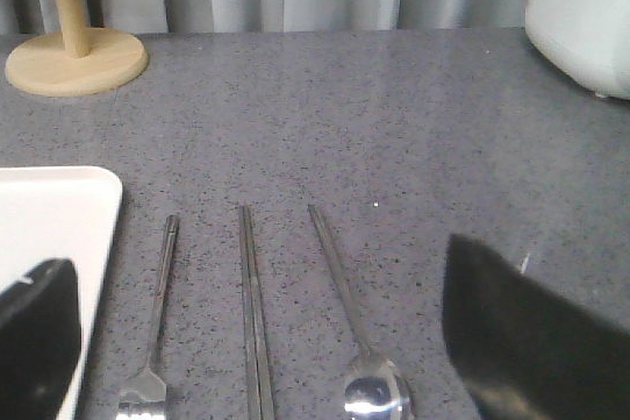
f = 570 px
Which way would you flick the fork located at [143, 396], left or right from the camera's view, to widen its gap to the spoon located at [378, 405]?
left

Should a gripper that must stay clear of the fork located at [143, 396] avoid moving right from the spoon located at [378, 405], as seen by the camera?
no

